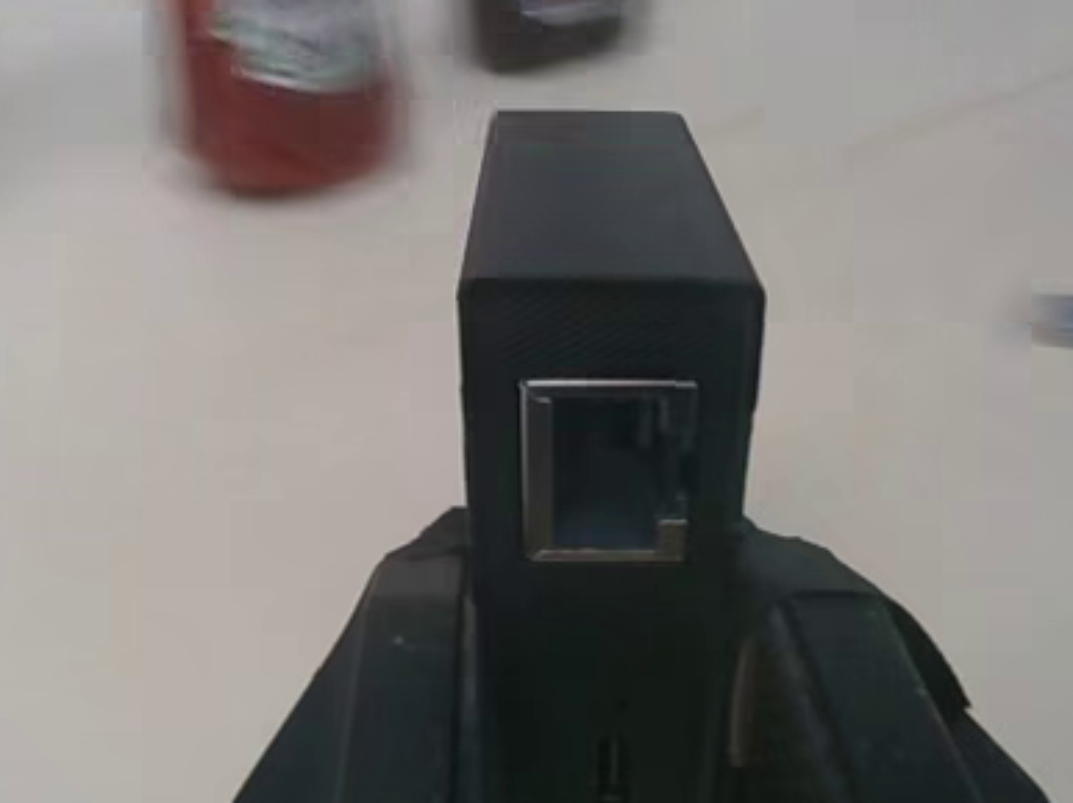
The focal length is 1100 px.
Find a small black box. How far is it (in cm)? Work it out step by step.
Position in the image: (607, 370)
Edges: (468, 502), (743, 502)
Span in the image = 743 - 468 = 275 px
Physical span ≈ 1.9 cm
Depth = focal length · physical span / span in the image = 1100 · 1.9 / 275 = 7.6 cm
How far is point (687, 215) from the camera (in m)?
0.08
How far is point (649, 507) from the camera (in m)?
0.07
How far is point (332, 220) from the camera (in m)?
0.30
